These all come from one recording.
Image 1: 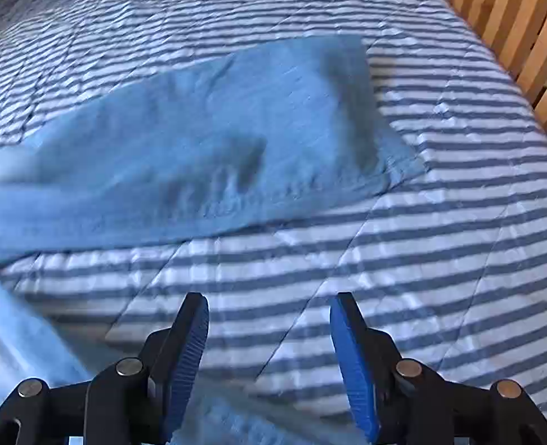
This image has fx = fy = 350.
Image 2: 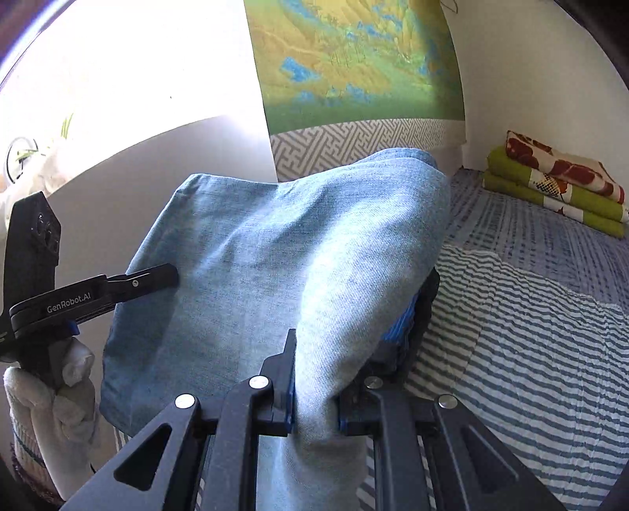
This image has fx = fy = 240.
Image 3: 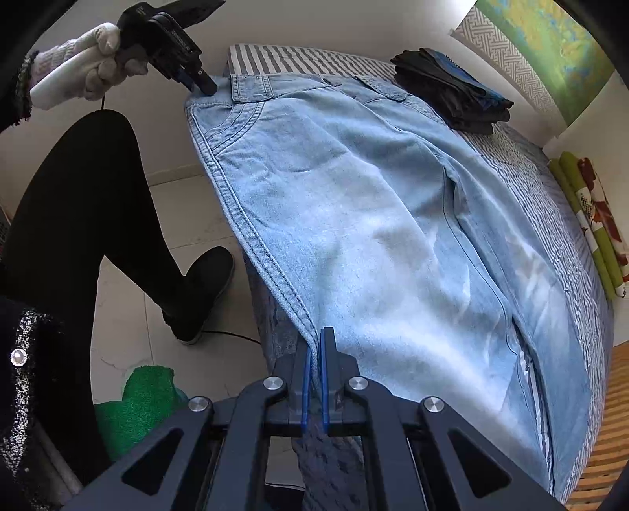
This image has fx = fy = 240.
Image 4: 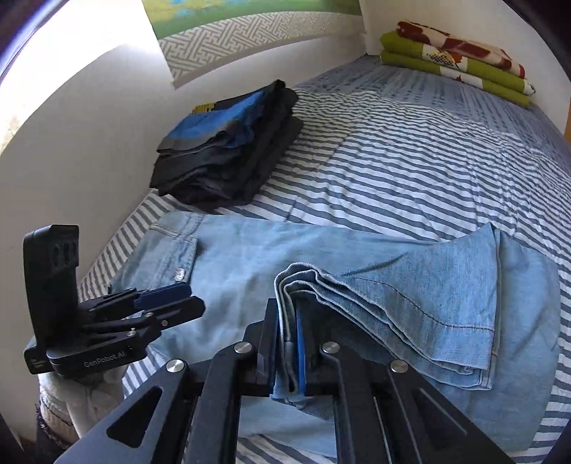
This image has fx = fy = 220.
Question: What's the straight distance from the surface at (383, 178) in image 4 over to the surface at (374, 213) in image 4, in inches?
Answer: 2.9 in

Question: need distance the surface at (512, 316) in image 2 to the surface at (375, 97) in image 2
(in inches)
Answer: 25.3 in

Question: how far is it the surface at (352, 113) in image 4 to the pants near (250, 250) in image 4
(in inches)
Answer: 17.1 in

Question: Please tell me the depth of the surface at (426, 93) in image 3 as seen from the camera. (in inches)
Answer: 14.1 in

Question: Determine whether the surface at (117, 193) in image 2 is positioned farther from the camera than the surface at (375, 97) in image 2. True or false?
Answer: false

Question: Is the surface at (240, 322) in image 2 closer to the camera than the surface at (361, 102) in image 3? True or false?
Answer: true

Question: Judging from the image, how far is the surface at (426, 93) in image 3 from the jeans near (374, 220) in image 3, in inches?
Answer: 16.5 in

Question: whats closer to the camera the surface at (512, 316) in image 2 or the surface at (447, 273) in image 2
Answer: the surface at (512, 316) in image 2

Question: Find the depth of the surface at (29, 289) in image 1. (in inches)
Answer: 9.6 in

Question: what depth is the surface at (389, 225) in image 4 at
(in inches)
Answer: 9.7 in

